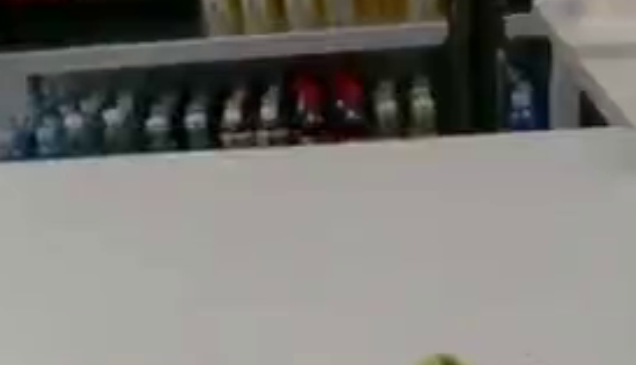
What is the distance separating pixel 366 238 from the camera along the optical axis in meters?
0.527

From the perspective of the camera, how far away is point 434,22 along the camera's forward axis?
4.401 ft

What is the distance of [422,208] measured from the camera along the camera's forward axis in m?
0.558

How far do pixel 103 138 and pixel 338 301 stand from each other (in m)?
1.072

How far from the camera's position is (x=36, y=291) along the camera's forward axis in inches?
20.16

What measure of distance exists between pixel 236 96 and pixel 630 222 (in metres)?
1.084

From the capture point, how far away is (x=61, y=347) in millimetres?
450

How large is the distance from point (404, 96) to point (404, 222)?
96.0 centimetres

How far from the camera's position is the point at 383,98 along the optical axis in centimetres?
142.3

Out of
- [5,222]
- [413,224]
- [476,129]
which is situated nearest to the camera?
[413,224]

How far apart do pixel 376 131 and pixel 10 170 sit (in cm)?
80.1

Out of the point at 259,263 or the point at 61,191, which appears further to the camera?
the point at 61,191

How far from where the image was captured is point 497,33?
124.9 centimetres

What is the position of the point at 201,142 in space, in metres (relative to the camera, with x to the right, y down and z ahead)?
(-0.212, -0.071, 1.433)

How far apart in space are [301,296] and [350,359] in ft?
0.242

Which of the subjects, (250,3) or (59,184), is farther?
(250,3)

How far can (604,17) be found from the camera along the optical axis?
1026 millimetres

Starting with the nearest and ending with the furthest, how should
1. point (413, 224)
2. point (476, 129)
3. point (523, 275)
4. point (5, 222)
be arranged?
point (523, 275), point (413, 224), point (5, 222), point (476, 129)

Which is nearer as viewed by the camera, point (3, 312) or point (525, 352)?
point (525, 352)

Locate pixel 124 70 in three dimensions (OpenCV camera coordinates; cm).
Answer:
(-39.3, -22.6, 161.2)

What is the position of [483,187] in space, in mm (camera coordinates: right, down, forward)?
(128, 4, 581)

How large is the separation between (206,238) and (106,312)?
3.89 inches

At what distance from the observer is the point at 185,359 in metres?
0.426
